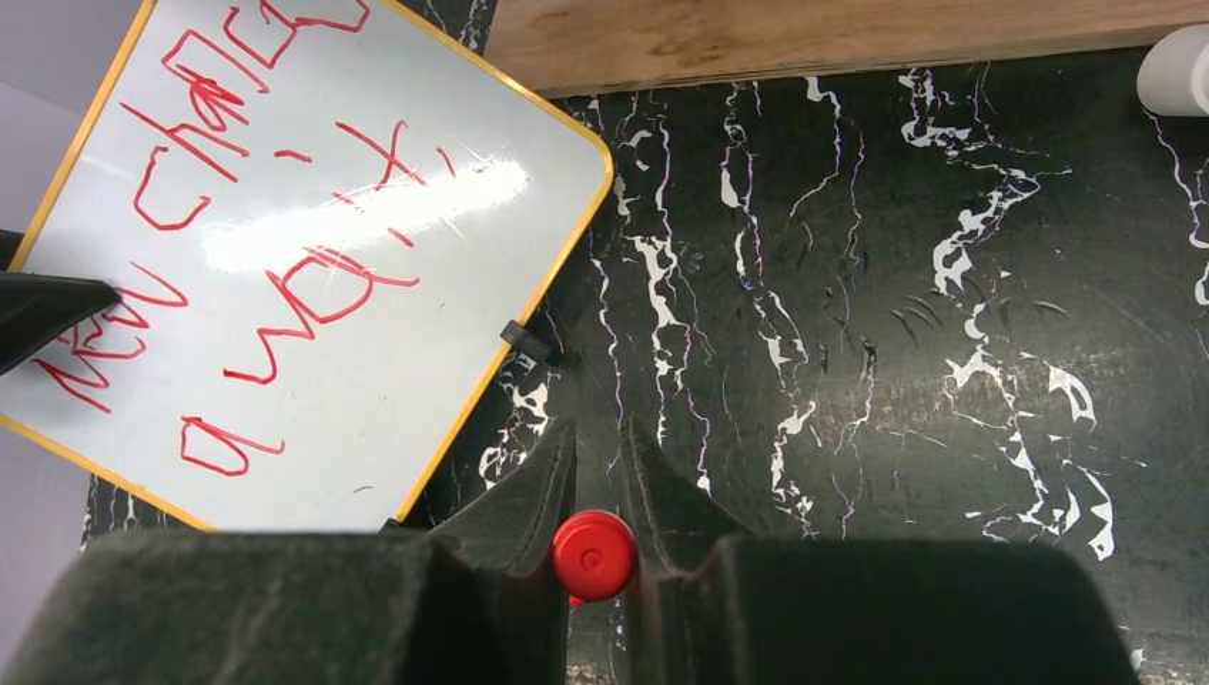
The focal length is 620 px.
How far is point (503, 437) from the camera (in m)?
0.403
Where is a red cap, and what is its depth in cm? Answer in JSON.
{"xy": [593, 538], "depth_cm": 8.8}
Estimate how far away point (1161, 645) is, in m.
0.229
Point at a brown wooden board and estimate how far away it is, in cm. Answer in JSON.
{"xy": [572, 46], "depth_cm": 42.9}
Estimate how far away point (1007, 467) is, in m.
0.264
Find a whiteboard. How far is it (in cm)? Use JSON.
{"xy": [325, 193], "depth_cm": 38.0}
